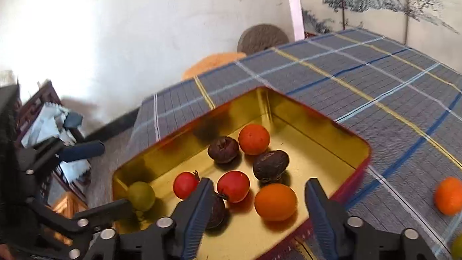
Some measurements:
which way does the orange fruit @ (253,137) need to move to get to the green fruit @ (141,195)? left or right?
left
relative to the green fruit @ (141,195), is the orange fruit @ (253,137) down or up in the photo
up
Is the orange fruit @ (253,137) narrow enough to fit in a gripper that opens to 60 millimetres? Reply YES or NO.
YES
